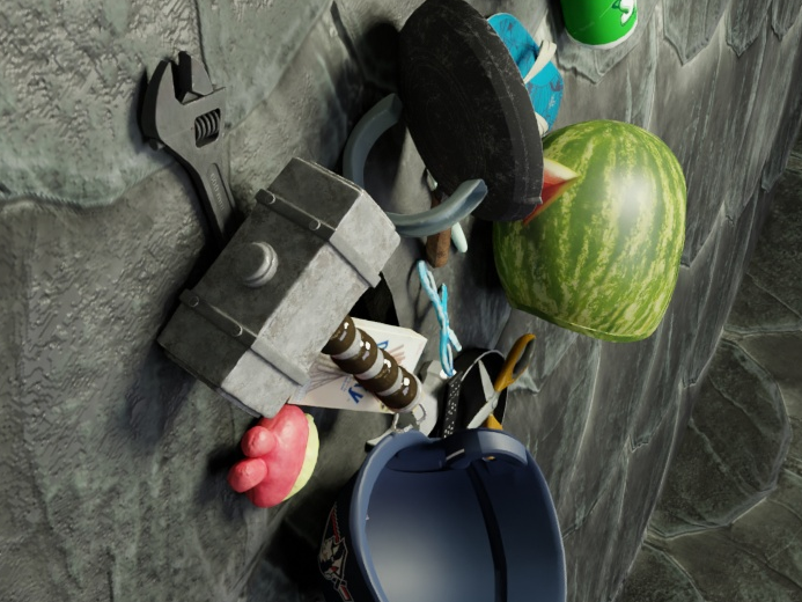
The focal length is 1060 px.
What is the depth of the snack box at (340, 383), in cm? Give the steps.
Edge pixels: (290, 403), (427, 341)
Real size across the view ≈ 13.6 cm
Size in pixels = √((427 − 290)² + (403 − 341)²) = 150 px
Depth = focal length × real size / size in pixels = 1060 × 13.6 / 150 = 96.1 cm
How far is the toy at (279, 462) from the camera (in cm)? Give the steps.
Edge pixels: (310, 414), (250, 501)
Real size across the view ≈ 9.0 cm
Size in pixels = √((310 − 250)² + (501 − 414)²) = 106 px
Depth = focal length × real size / size in pixels = 1060 × 9.0 / 106 = 90.0 cm
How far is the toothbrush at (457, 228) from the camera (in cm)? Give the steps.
Edge pixels: (427, 170), (461, 253)
Real size across the view ≈ 9.5 cm
Size in pixels = √((461 − 427)² + (253 − 170)²) = 90 px
Depth = focal length × real size / size in pixels = 1060 × 9.5 / 90 = 111.9 cm
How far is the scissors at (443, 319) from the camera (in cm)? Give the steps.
Edge pixels: (422, 259), (452, 377)
Real size across the view ≈ 12.9 cm
Size in pixels = √((452 − 422)² + (377 − 259)²) = 122 px
Depth = focal length × real size / size in pixels = 1060 × 12.9 / 122 = 112.1 cm
